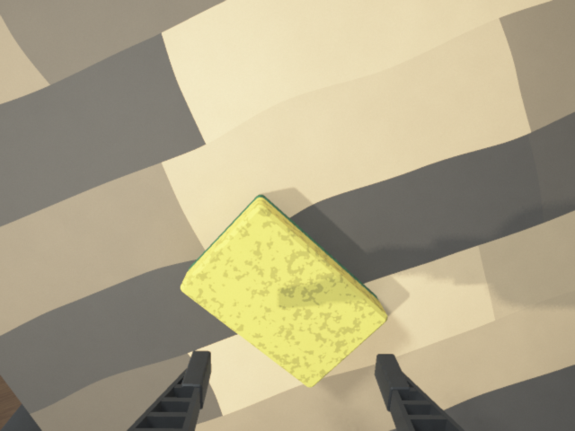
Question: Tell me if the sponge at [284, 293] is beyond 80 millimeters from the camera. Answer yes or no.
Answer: Yes

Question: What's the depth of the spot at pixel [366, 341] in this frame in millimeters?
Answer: About 235 millimeters

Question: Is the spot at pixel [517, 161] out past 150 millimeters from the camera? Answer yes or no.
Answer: Yes

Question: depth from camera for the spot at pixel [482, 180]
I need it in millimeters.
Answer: About 209 millimeters

